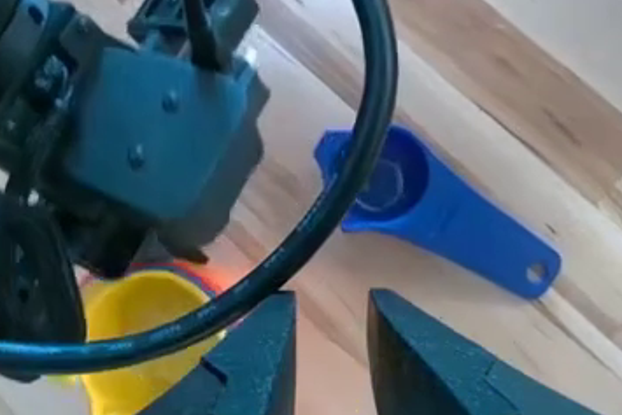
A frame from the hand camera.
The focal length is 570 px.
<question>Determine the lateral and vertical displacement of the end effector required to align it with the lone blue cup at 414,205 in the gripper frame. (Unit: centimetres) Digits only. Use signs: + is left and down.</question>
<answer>(-5.4, 3.9)</answer>
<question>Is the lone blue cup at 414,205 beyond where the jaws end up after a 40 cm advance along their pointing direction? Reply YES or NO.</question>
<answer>NO</answer>
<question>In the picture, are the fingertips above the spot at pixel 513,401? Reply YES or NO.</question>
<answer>YES</answer>
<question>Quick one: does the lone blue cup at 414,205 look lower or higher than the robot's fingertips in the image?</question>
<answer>higher</answer>
